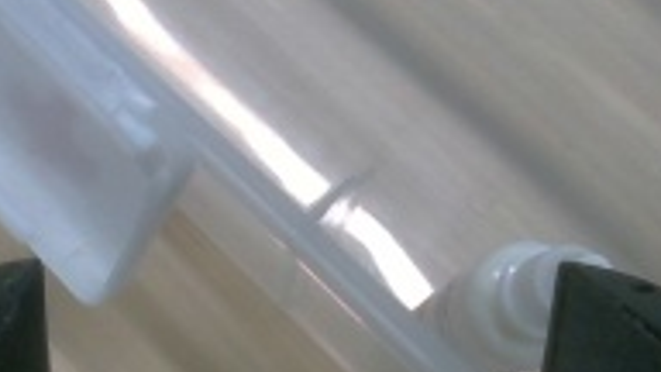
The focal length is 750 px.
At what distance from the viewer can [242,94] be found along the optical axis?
0.814 ft

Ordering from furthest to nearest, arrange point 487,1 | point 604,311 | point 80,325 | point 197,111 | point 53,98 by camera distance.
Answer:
1. point 487,1
2. point 197,111
3. point 80,325
4. point 53,98
5. point 604,311

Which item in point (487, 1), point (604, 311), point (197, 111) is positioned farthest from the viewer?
point (487, 1)

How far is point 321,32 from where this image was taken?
0.848 ft

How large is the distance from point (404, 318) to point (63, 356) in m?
0.10

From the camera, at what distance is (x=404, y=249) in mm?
238

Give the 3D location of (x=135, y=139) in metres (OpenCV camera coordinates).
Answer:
(-0.036, -0.009, 0.135)

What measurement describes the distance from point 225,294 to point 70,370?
0.171ft

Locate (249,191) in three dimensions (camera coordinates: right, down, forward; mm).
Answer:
(-26, 2, 238)

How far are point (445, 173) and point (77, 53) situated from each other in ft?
0.46

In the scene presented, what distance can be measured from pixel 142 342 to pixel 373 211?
0.271 ft

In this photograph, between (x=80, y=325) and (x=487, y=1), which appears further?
(x=487, y=1)

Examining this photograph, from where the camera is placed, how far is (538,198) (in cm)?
24.9

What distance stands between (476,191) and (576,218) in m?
0.03

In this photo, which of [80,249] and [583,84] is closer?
[80,249]

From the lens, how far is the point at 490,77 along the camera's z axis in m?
0.26

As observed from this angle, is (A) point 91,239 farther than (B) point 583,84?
No

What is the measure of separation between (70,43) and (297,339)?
0.12 metres

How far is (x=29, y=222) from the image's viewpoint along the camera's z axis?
6.74 inches

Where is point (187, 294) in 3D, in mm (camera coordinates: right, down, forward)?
(-44, 33, 225)

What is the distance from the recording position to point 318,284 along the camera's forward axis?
231mm

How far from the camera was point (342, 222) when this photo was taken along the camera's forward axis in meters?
0.24

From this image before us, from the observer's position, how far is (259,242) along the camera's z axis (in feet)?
0.77
